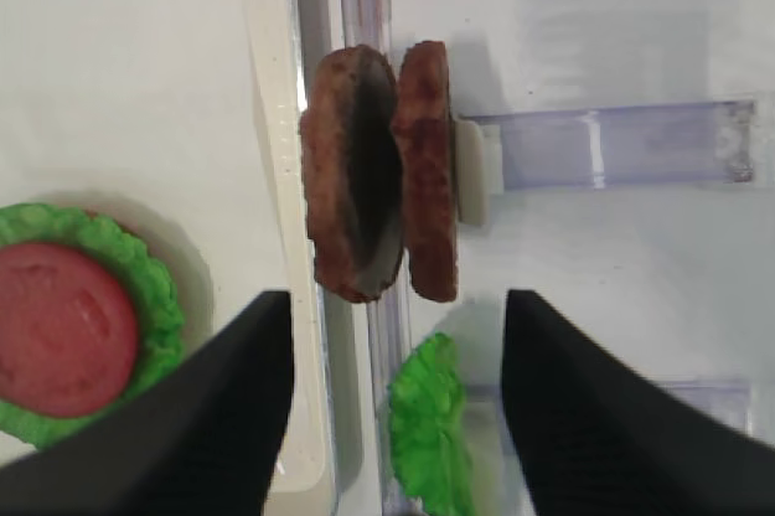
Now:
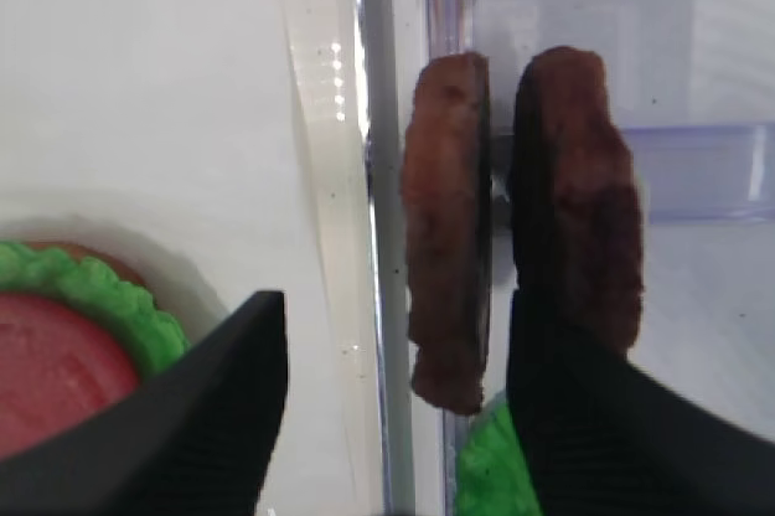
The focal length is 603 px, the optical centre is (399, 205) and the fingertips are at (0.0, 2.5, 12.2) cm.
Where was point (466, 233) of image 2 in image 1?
[336, 154]
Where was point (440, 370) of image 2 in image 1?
[326, 258]
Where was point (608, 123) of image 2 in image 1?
[435, 82]
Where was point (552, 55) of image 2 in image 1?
[417, 46]
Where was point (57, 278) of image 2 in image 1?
[75, 230]
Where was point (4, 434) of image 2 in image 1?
[34, 360]
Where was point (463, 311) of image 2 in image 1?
[338, 212]
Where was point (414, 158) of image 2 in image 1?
[308, 109]
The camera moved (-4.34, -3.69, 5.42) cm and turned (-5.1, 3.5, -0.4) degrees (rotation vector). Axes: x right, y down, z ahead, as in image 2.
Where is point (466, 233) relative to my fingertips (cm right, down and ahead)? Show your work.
In image 1: (336, 154)
Lens distortion: small
Without the rotation = (336, 154) rotated by (5.1, -3.5, 0.4) degrees = (298, 98)
Shift in x = 298 − 466 = -168 px
Pixels from centre = 298 − 399 = -101 px
Depth = (focal length × move right − pixels from centre × move ahead) / shift = (603 × (-4.34) − (-101) × 5.42) / (-168) = (-2617.02 − (-547.42)) / (-168) = -2069.6 / (-168) = 12.3 cm
Right of the camera = (x − centre x) × depth / focal length = (466 − 399) × 12.3 / 603 = 1.4 cm
Down from the camera = (y − centre y) × depth / focal length = (233 − 205) × 12.3 / 603 = 0.6 cm
Offset = (right, down, depth) − fingertips = (1.4, 0.6, 12.3) − (0.0, 2.5, 12.2) = (1.4, -1.9, 0.1) cm
Between the fingers? no
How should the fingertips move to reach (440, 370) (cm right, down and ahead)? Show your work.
In image 1: (326, 258)
Lens distortion: small
Without the rotation = (326, 258) rotated by (5.1, -3.5, 0.4) degrees = (288, 204)
Shift in y = 204 − 370 = -166 px
Pixels from centre = 204 − 205 = -1 px
Depth = (focal length × move down − pixels from centre × move ahead) / shift = (603 × (-3.69) − (-1) × 5.42) / (-166) = (-2225.07 − (-5.42)) / (-166) = -2219.65 / (-166) = 13.4 cm
Right of the camera = (x − centre x) × depth / focal length = (440 − 399) × 13.4 / 603 = 0.9 cm
Down from the camera = (y − centre y) × depth / focal length = (370 − 205) × 13.4 / 603 = 3.7 cm
Offset = (right, down, depth) − fingertips = (0.9, 3.7, 13.4) − (0.0, 2.5, 12.2) = (0.9, 1.2, 1.2) cm
Between the fingers? maybe
